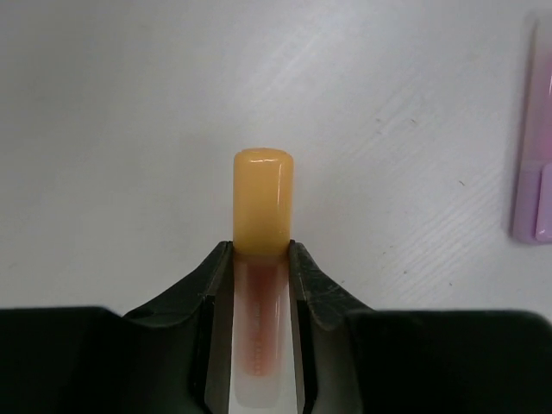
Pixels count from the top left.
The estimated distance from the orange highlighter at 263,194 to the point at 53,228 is 0.153 m.
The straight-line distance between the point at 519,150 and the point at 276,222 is 0.140 m.
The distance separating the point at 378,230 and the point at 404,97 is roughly 0.073 m.
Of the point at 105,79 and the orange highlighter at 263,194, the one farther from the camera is the point at 105,79.
